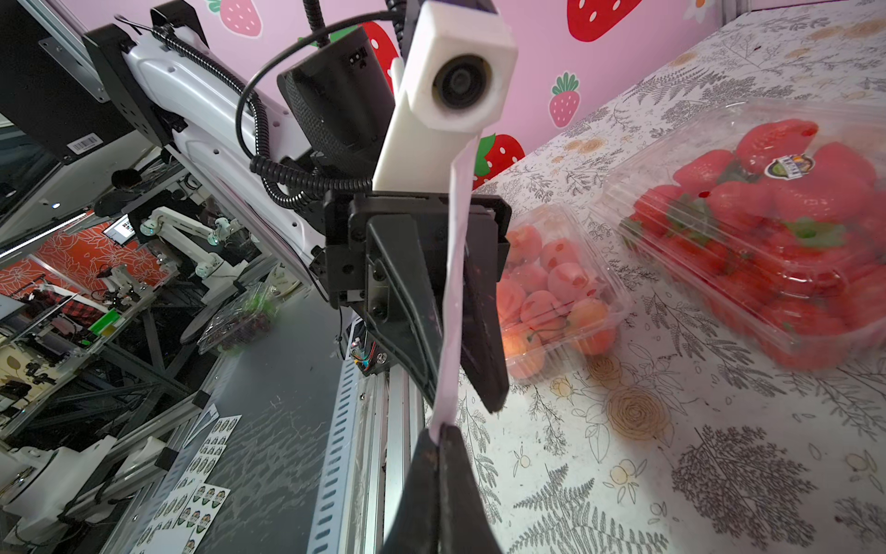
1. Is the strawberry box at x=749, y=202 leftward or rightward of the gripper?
right
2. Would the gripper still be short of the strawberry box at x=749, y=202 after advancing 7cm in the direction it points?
yes
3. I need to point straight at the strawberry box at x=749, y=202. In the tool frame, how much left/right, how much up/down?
right by 22.2cm / up by 3.0cm
